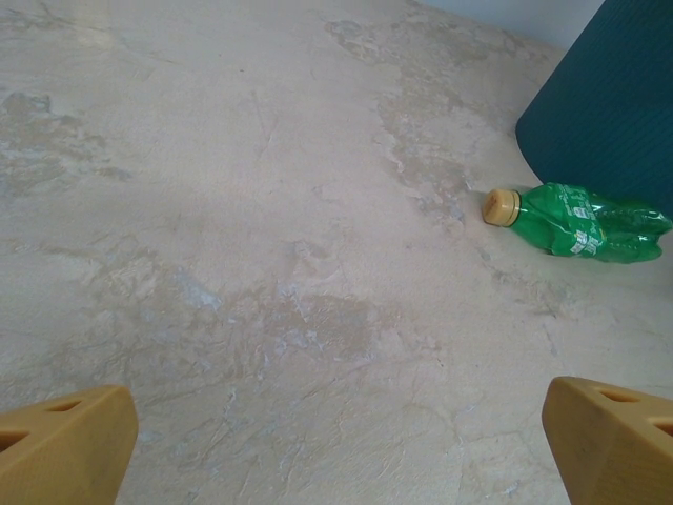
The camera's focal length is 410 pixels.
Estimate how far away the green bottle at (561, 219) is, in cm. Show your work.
Physical size ≈ 15.6 cm
Edges: (483, 207), (659, 235)
Size in the image = √((659 - 483)² + (235 - 207)²) = 178 px
Distance = focal length × physical size / size in the image = 410 × 15.6 / 178 = 35.9 cm
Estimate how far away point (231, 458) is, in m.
0.195
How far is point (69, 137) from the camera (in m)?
0.266
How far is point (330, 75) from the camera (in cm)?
40.7
